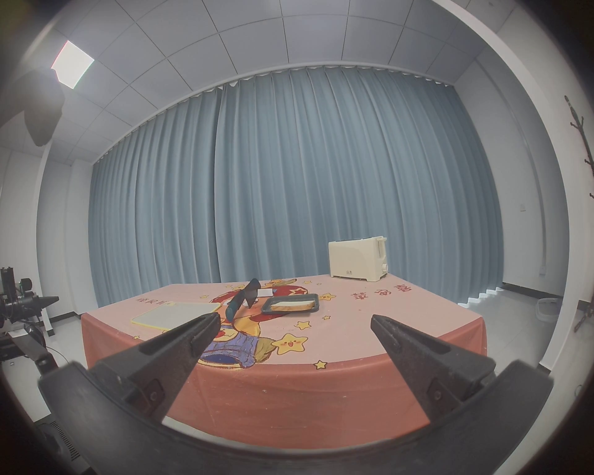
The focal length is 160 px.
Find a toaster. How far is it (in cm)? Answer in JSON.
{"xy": [359, 258], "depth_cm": 57.9}
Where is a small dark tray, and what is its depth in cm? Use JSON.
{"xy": [310, 296], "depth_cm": 47.6}
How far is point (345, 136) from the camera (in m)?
1.250
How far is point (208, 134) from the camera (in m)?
1.322
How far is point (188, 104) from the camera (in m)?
1.360
